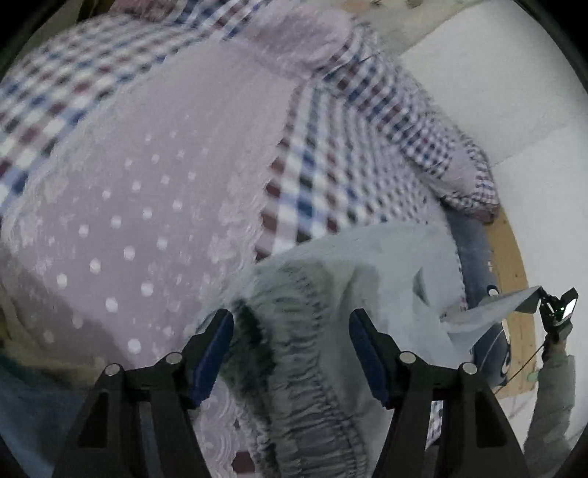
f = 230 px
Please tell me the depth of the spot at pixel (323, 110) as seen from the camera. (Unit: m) It's roughly 0.433m from the lens.
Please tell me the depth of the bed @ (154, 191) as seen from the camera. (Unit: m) It's roughly 0.158m from the lens.
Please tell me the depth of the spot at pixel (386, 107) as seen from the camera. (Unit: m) It's roughly 0.543m from the lens.
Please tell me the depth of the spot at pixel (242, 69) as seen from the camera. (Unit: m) It's roughly 0.311m from the lens.
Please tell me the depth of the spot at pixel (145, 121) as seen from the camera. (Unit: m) It's roughly 0.168m from the lens.
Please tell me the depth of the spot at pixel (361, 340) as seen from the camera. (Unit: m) It's roughly 0.096m from the lens.
